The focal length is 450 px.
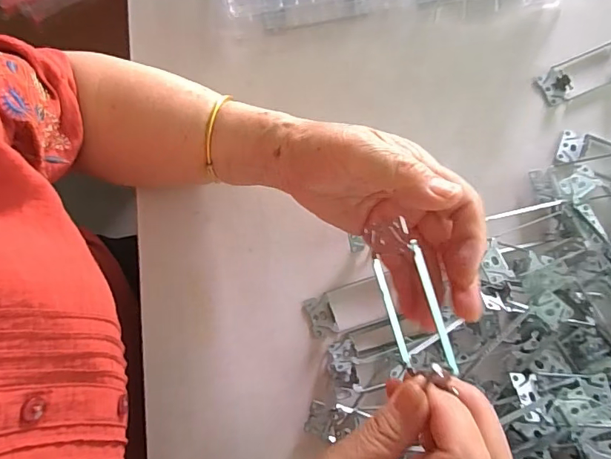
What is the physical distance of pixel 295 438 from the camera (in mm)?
353

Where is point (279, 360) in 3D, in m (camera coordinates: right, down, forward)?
(-0.021, 0.108, 0.372)

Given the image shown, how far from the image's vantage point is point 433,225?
29.1 cm

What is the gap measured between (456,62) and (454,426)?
33.6cm

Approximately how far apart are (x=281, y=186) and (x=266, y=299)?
0.342 feet

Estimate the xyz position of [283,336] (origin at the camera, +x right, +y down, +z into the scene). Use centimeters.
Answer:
(-1.9, 8.9, 37.7)

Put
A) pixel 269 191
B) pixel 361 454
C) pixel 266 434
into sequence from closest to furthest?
1. pixel 361 454
2. pixel 266 434
3. pixel 269 191

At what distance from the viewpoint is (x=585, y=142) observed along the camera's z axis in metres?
0.410

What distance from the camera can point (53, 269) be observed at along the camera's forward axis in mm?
263

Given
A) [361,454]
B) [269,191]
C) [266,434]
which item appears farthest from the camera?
[269,191]

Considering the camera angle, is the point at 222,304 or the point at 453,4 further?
the point at 453,4

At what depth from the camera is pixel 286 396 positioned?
14.32 inches

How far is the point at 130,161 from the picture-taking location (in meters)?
0.363

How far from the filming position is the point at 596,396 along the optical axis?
33.1cm

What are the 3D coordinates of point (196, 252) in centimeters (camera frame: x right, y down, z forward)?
(-9.6, 2.0, 39.2)

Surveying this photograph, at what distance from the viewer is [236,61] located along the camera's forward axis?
0.438 m

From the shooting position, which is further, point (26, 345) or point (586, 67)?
point (586, 67)

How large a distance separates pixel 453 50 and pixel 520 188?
0.479 ft

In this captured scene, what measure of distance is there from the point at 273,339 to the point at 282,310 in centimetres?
2.5

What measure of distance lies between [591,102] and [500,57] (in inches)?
3.57

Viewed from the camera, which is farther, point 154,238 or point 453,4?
point 453,4

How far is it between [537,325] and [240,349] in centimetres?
23.9

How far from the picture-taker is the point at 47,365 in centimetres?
24.8
